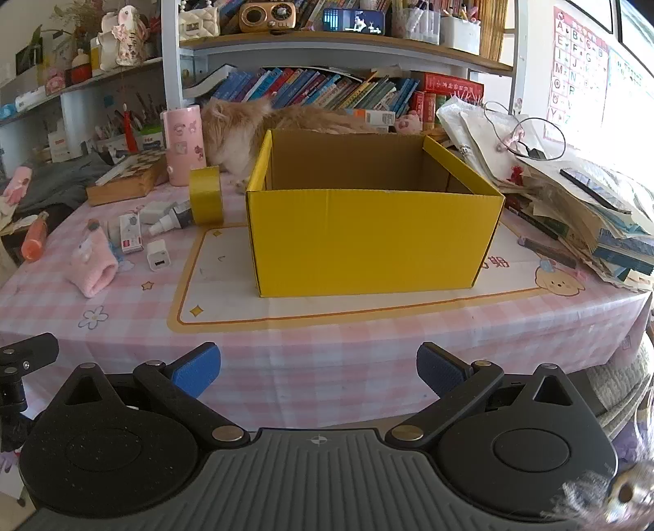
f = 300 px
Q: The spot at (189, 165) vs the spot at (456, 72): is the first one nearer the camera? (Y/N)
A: Y.
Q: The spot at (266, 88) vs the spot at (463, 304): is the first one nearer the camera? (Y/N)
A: N.
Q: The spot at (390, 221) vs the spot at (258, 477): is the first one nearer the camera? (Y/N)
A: N.
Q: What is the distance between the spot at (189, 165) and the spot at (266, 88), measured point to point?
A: About 0.327 m.
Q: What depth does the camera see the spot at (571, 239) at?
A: About 0.404 m.
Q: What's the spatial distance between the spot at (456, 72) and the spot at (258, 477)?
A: About 1.216 m.
